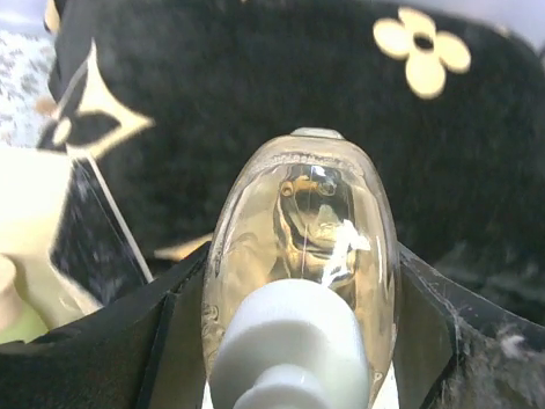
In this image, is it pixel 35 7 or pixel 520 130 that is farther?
pixel 35 7

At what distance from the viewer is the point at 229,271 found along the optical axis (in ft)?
0.388

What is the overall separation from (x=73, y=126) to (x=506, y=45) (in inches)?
18.23

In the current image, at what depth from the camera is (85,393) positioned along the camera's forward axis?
0.198 ft

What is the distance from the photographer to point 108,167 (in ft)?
1.282

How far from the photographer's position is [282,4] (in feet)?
1.416

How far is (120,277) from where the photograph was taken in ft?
0.955

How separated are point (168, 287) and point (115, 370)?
33mm

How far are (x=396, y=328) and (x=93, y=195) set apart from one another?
0.228m

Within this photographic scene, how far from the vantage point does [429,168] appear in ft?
1.381

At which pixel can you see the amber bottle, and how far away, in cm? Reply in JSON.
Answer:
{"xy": [300, 243], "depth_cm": 11.5}

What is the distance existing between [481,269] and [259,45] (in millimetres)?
342

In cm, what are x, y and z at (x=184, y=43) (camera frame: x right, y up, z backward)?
(-7.6, 14.0, -39.6)

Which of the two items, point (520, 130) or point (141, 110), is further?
point (520, 130)

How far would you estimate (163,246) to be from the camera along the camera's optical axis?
44.0 cm

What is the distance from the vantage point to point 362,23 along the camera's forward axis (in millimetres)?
438

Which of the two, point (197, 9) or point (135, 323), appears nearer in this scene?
point (135, 323)

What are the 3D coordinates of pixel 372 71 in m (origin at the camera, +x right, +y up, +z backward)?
(0.093, 0.125, -0.416)
